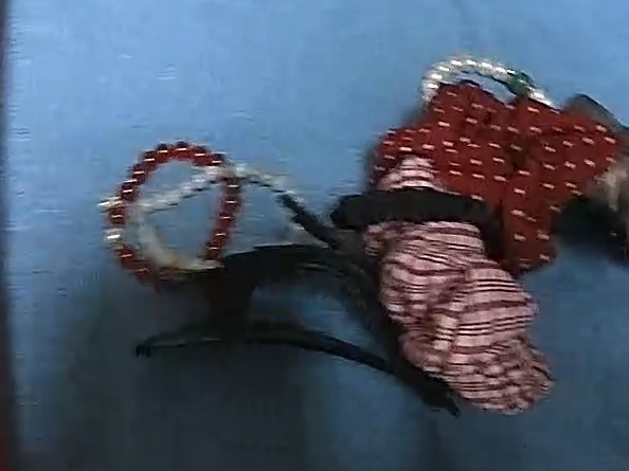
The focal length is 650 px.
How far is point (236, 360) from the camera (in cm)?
21.8
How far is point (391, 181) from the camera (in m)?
0.231
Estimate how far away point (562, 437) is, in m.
0.233
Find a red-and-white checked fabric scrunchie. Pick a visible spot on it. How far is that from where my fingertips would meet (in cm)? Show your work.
Where the fingertips would meet: pixel (331, 467), depth: about 13.1 cm
Red-and-white checked fabric scrunchie: pixel (464, 316), depth: about 18.3 cm
Ahead = object depth - fingertip depth = 18.3 - 13.1 = 5.2 cm
Right of the fingertips: about 3.8 cm
Down from the fingertips: about -2.9 cm
Total distance = sqrt(ahead^2 + right^2 + down^2) = sqrt(5.2^2 + 3.8^2 + (-2.9)^2) = 7.1 cm
